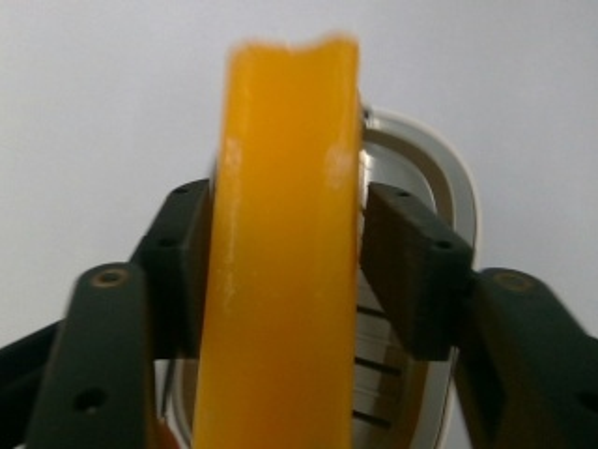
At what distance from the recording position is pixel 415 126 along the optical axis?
0.609 ft

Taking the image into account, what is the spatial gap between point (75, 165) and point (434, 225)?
16.7 centimetres

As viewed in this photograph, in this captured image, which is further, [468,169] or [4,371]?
[468,169]

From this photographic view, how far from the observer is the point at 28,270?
175 millimetres

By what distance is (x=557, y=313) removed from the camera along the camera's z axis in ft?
0.222

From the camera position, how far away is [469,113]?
0.187 m

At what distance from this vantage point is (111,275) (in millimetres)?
72

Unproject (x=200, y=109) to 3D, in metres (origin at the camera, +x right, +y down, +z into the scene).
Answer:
(-0.047, -0.054, 0.188)

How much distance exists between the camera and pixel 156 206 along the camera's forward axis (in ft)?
0.590

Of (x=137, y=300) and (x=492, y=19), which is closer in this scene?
(x=137, y=300)

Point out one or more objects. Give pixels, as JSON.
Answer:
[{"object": "orange block", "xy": [286, 246]}]

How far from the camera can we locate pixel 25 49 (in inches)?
7.59

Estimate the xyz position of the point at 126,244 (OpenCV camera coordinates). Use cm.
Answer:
(-7.8, 0.9, 17.7)

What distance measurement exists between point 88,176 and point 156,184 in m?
0.033

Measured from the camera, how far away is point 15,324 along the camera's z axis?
0.171 meters

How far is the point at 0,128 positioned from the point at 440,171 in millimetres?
209

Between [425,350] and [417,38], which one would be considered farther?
[417,38]

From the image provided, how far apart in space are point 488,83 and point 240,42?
0.379 feet
